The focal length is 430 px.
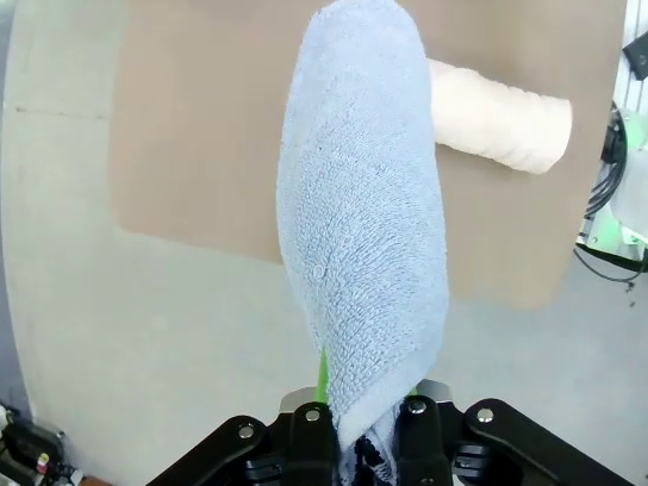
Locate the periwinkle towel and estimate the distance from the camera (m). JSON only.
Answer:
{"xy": [363, 224], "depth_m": 0.126}

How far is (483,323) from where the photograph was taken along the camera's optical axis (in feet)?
4.881

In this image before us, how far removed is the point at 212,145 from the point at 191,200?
0.238 feet

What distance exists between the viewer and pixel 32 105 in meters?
1.322

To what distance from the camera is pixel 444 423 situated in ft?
0.336

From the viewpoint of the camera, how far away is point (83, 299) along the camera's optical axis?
156.4 centimetres

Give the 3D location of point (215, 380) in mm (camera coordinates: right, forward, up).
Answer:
(-437, 1636, -554)

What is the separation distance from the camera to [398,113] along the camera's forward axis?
0.451ft

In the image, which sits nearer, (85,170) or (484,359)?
(85,170)

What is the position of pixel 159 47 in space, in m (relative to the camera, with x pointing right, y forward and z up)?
(-0.191, 0.440, 0.227)

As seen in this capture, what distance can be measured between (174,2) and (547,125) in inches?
16.83

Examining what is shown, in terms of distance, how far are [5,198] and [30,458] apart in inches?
57.40

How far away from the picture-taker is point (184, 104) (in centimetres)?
46.1

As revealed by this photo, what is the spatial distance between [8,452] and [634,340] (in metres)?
3.273

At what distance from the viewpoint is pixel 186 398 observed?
168.1 centimetres

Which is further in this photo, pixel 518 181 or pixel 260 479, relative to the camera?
pixel 518 181

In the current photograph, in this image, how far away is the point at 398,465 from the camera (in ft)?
0.286

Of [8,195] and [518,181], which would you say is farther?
[8,195]
